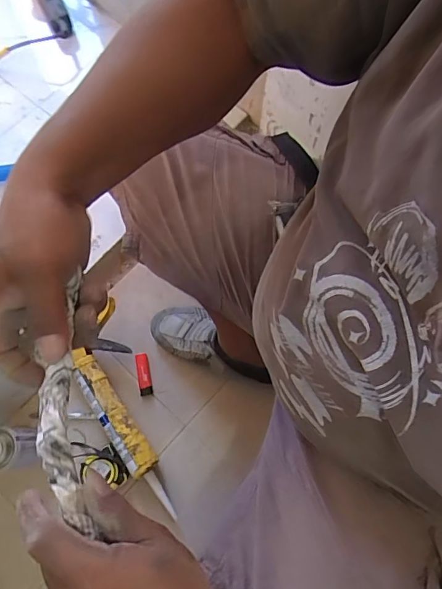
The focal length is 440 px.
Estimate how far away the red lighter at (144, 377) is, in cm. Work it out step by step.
Edge pixels: (140, 353), (146, 396)
True span ≈ 8.3 cm
Span in the image = √((146 − 140)² + (396 − 353)²) = 43 px
Distance from the camera = focal length × true span / span in the image = 440 × 8.3 / 43 = 84.9 cm
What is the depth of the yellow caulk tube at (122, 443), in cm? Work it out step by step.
Edge pixels: (75, 350), (176, 520)
True span ≈ 34.8 cm
Span in the image = √((176 − 75)² + (520 − 350)²) = 198 px
Distance from the camera = focal length × true span / span in the image = 440 × 34.8 / 198 = 77.3 cm
